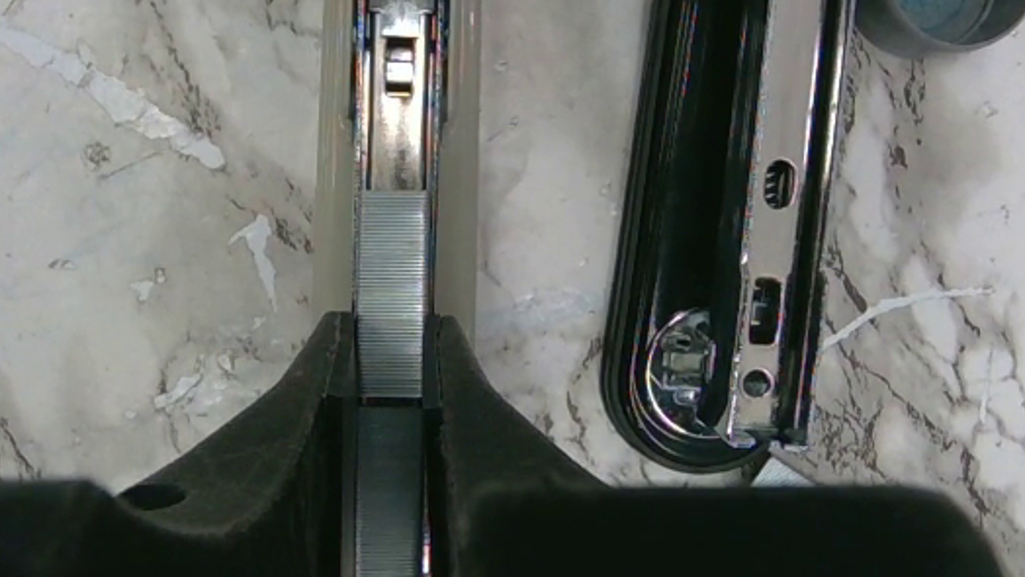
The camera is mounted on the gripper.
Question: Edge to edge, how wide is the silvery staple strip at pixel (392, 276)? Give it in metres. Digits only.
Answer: 0.013

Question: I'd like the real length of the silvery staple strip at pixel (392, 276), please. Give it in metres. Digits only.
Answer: 0.036

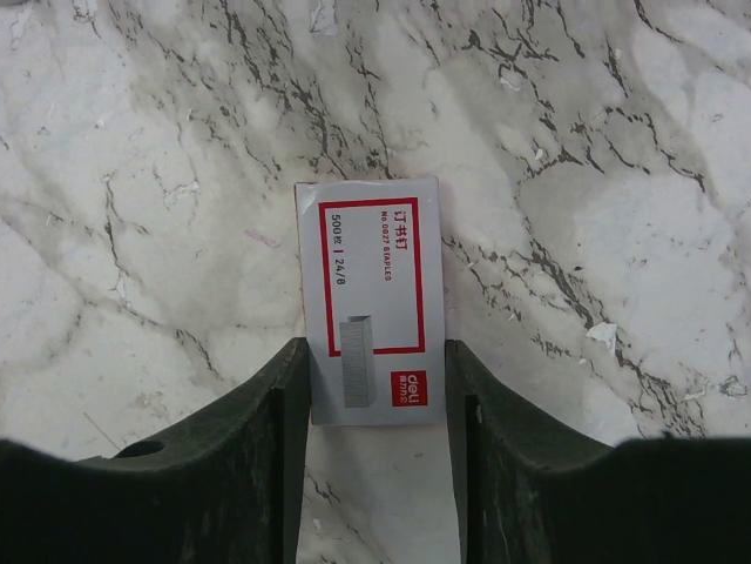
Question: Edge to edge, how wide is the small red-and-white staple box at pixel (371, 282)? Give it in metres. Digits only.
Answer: 0.040

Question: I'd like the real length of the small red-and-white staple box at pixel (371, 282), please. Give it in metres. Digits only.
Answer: 0.071

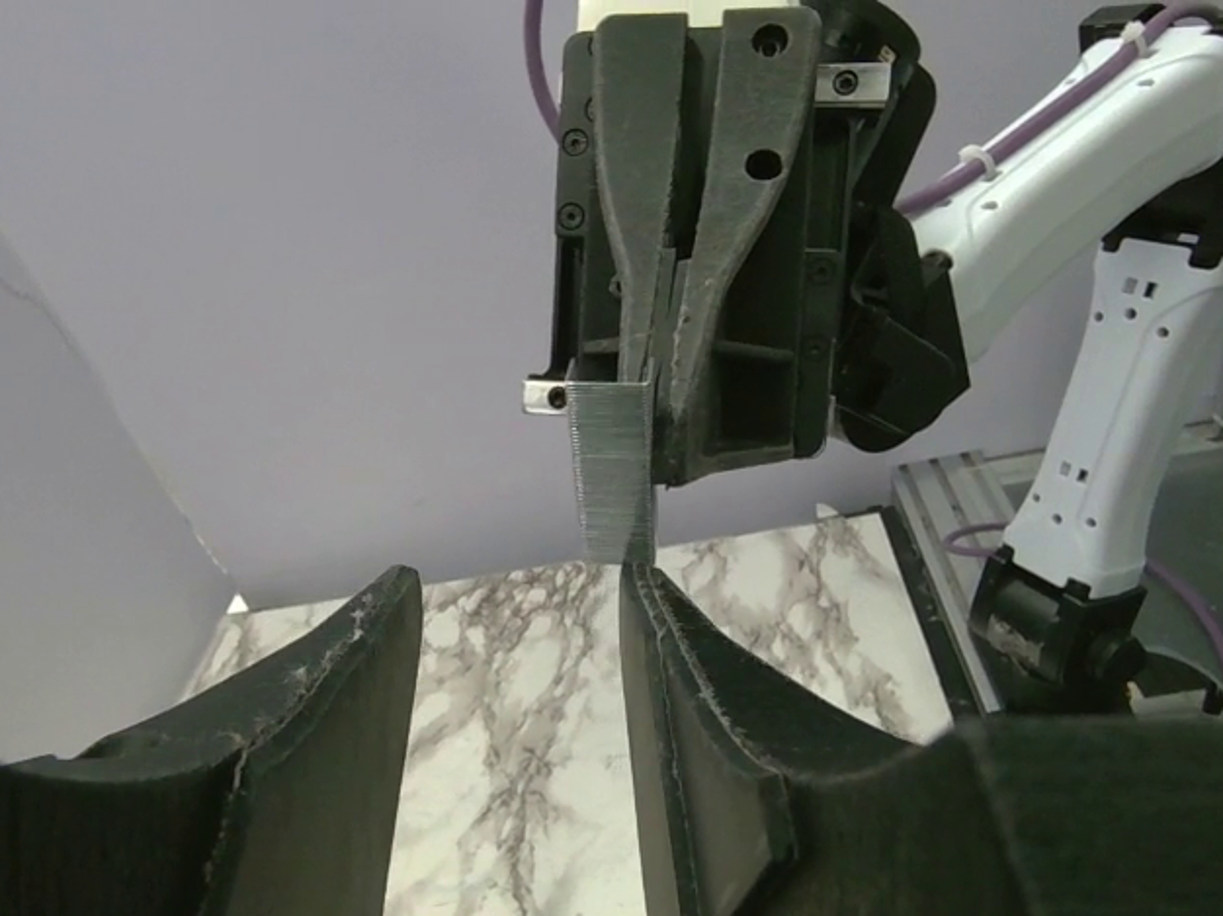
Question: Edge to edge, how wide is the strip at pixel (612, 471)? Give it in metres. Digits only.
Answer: 0.012

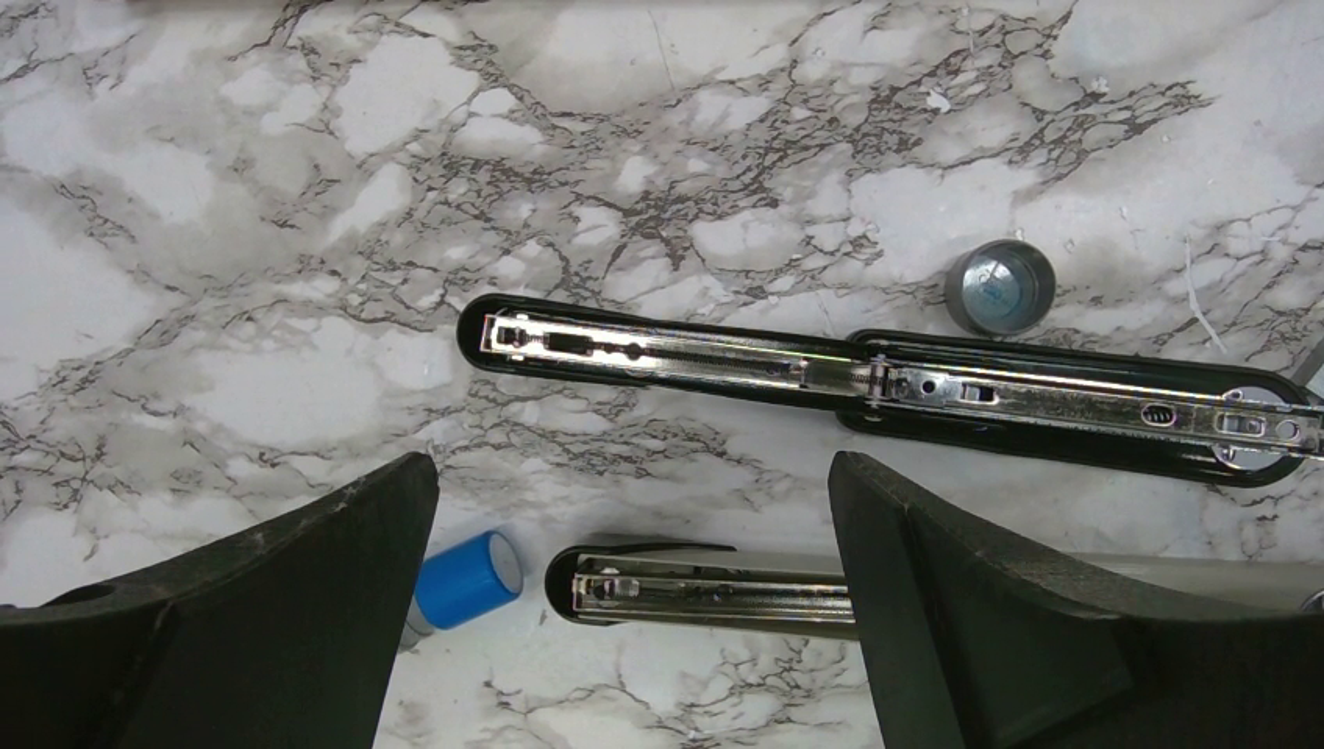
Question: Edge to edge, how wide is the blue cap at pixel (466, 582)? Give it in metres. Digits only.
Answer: 0.026

